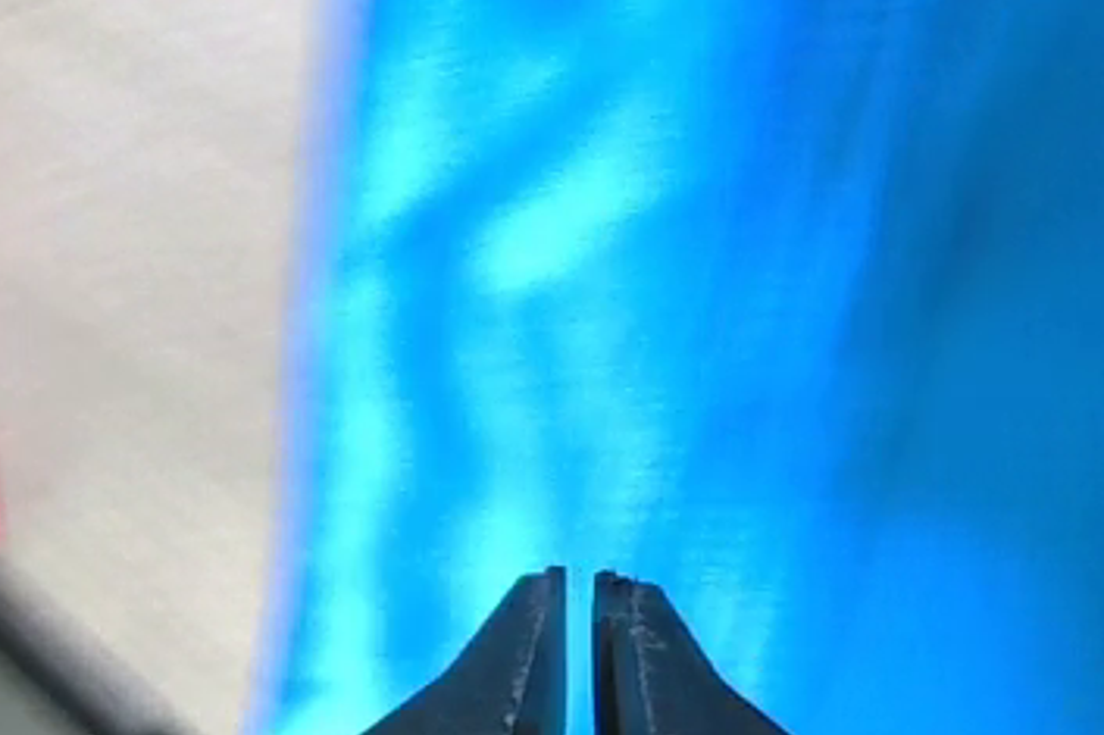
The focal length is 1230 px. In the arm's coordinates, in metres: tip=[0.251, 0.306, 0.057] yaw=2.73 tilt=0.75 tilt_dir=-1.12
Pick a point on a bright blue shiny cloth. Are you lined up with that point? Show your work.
Bright blue shiny cloth: at (964, 186)
Where the gripper would land if lowered straight down: (737, 498)
Gap right in the image ≈ 0.029 m
Gap up in the image ≈ 0.049 m
Image right, in the arm's axes = (cos(yaw), sin(yaw)) = (cos(2.73), sin(2.73)) = (-0.916, 0.400)
Image up, in the arm's axes = (-sin(yaw), cos(yaw)) = (-0.400, -0.916)
Move = gap right · image right + gap up · image up = 0.029 · (-0.916, 0.400) + 0.049 · (-0.400, -0.916) = (-0.046, -0.033) m
Target = tip + move = (0.251, 0.306) + (-0.046, -0.033) = (0.205, 0.273) m
Distance to move = √((-0.046)² + (-0.033)²) = 0.057 m
Lined up (within 0.02 m)? 0.057 ≥ 0.02, so no
